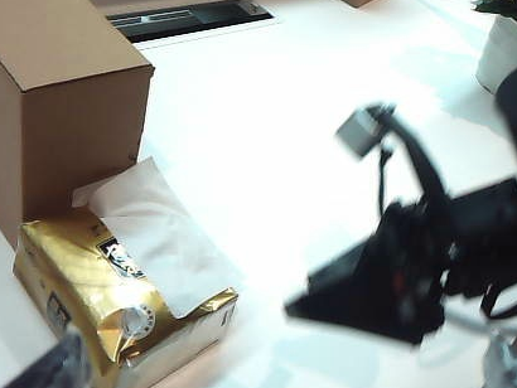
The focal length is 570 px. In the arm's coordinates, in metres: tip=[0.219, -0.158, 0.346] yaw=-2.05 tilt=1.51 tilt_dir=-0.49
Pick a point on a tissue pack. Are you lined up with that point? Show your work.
Tissue pack: pixel (116, 295)
Going straight down, the gripper lands: below the picture
Error right in the picture ≈ -0.079 m
Error up in the picture ≈ 0.204 m
Picture right, in the arm's axes = (cos(yaw), sin(yaw)) = (cos(-2.05), sin(-2.05)) = (-0.461, -0.887)
Picture up, in the arm's axes = (-sin(yaw), cos(yaw)) = (0.887, -0.461)
Move = error right × picture right + error up × picture up = -0.079 × (-0.461, -0.887) + 0.204 × (0.887, -0.461) = (0.217, -0.024) m
Target = tip + move = (0.219, -0.158) + (0.217, -0.024) = (0.436, -0.182) m
Length of the move = √(0.217² + (-0.024)²) = 0.218 m
Lined up (within 0.02 m)? 0.218 ≥ 0.02, so no
